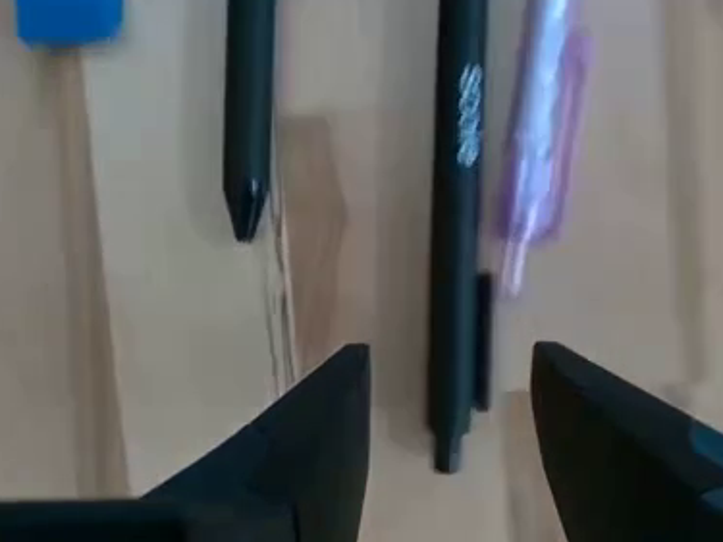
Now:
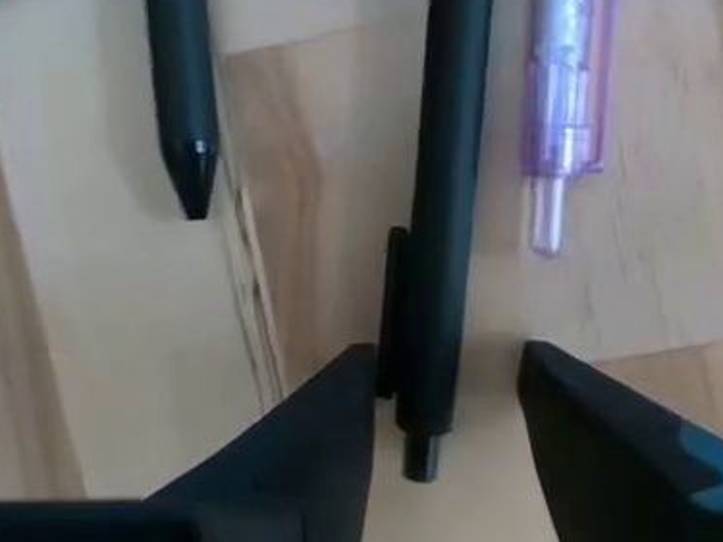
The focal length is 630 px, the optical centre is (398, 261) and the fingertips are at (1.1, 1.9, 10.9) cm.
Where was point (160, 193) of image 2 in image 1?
[218, 221]
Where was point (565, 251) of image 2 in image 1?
[523, 299]
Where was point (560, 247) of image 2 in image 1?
[519, 295]
